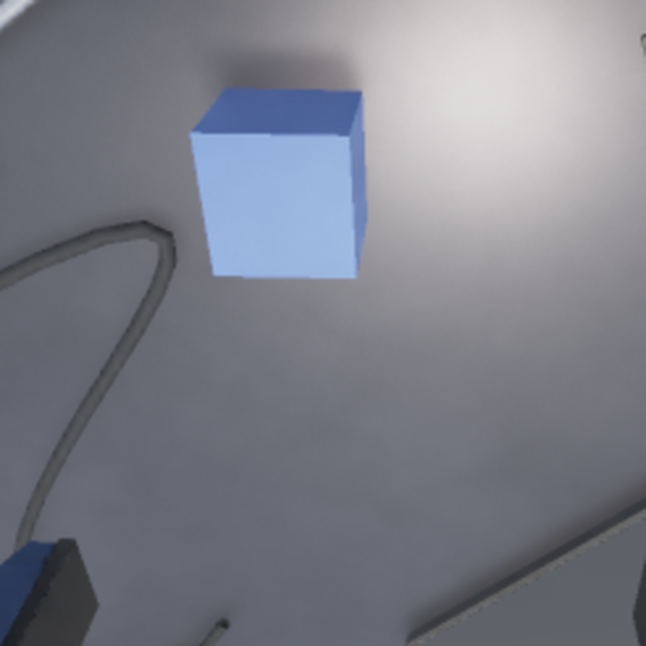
For the block @ x=284, y=182 and the phone @ x=589, y=597, whose distance to the camera is larger?
Answer: The phone.
For the spot at pixel x=636, y=392 and the spot at pixel x=429, y=111, whose distance to the camera is larger?
Answer: The spot at pixel x=636, y=392.
For the spot at pixel x=421, y=353 and the spot at pixel x=43, y=30, whose distance to the camera is larger?
Answer: The spot at pixel x=421, y=353.
For the spot at pixel x=579, y=129 and the spot at pixel x=576, y=395, whose distance to the camera is larger?
Answer: The spot at pixel x=576, y=395.
How far is the block @ x=284, y=182 to the phone @ x=589, y=597? (in centimeters) A rough figure will do.
Answer: About 21cm.
Distance of the spot at pixel x=206, y=103 from the lens? (in centimeters) A rough figure will do.
Answer: About 23cm.
